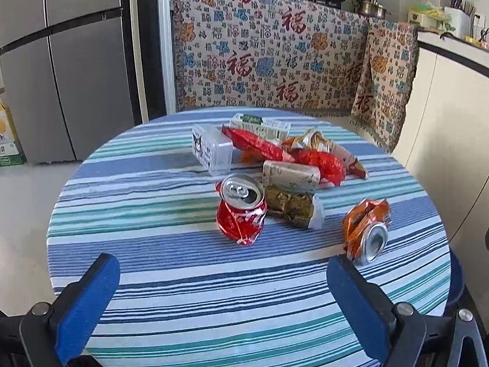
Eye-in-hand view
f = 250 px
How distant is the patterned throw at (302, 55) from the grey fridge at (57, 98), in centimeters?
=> Just about 126 cm.
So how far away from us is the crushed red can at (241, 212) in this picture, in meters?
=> 0.29 m.
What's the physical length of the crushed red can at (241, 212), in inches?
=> 4 in.
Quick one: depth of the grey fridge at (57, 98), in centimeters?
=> That's 106 cm.
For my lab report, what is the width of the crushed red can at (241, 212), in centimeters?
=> That'd be about 6 cm.
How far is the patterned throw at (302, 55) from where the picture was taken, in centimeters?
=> Roughly 105 cm.
